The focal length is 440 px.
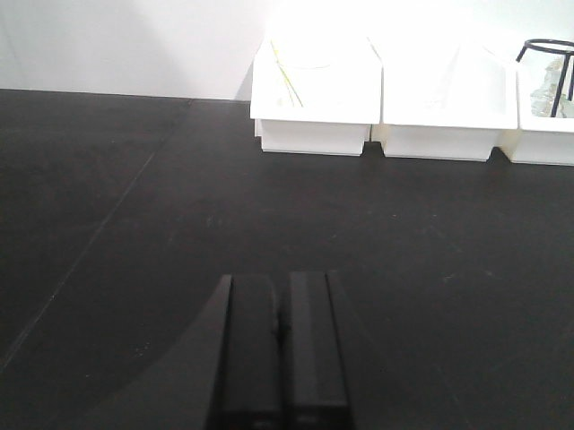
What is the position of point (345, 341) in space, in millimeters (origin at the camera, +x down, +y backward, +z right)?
(28, -85, 13)

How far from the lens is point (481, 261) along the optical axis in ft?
1.278

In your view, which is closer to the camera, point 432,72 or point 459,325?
point 459,325

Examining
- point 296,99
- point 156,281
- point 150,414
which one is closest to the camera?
point 150,414

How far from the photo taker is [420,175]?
0.525 meters

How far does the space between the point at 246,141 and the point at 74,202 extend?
9.05 inches

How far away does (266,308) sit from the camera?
0.317ft

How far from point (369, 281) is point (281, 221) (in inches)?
4.35

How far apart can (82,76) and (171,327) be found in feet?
1.928

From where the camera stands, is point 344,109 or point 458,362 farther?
point 344,109

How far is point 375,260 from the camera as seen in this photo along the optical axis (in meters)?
0.384

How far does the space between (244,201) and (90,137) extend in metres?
0.270

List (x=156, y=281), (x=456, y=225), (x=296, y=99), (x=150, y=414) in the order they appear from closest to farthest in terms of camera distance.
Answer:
(x=150, y=414), (x=156, y=281), (x=456, y=225), (x=296, y=99)

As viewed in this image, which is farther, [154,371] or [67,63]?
[67,63]

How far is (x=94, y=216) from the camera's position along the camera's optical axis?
1.424 ft

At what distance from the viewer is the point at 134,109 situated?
0.699 metres

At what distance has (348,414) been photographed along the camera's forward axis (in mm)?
68

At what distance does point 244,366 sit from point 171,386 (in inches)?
0.60

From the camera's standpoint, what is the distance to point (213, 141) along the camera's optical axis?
59.7 cm

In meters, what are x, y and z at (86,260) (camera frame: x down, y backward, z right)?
(0.054, -0.376, -0.161)

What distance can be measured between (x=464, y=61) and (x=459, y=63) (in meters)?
0.011

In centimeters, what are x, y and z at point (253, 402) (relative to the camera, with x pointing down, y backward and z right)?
(3.4, -7.3, -0.4)

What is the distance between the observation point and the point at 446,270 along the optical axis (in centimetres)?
37.6
